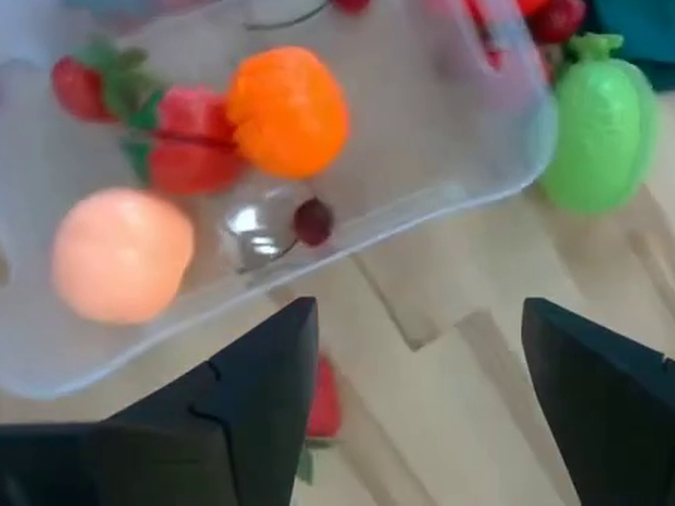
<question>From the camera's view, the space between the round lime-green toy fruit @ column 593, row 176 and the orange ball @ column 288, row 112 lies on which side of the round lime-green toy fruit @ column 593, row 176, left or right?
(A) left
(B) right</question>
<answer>A</answer>
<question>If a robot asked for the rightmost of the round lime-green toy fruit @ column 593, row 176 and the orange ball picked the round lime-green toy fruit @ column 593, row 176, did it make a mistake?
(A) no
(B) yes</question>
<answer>A</answer>
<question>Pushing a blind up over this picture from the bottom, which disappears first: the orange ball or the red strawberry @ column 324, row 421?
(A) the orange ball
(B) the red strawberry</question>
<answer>B</answer>
